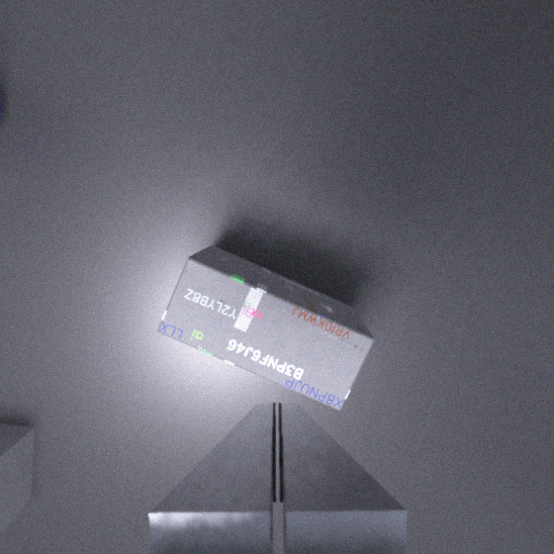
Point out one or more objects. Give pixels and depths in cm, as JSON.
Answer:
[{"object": "box", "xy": [267, 325], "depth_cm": 22.1}]

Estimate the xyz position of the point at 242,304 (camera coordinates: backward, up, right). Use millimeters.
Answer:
(-220, -12, -15)

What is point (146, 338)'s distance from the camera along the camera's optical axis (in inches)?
11.81

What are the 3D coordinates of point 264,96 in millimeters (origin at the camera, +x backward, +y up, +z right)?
(-281, 99, -7)

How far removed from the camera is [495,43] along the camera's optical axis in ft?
0.903

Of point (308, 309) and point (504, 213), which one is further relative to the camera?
point (504, 213)

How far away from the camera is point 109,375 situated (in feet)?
0.995

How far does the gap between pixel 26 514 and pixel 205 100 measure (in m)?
0.273

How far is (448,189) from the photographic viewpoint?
0.938 ft

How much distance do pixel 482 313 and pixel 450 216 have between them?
0.195ft

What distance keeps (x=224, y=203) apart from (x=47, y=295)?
0.116m

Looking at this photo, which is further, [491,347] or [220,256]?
[491,347]

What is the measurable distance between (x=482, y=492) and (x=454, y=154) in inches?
7.95

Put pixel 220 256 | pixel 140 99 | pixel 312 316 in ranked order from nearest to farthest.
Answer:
pixel 312 316
pixel 220 256
pixel 140 99

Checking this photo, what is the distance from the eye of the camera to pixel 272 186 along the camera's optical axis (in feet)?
0.942

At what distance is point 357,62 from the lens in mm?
278

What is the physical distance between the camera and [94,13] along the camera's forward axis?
27.6 centimetres

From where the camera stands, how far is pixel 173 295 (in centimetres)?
22.0
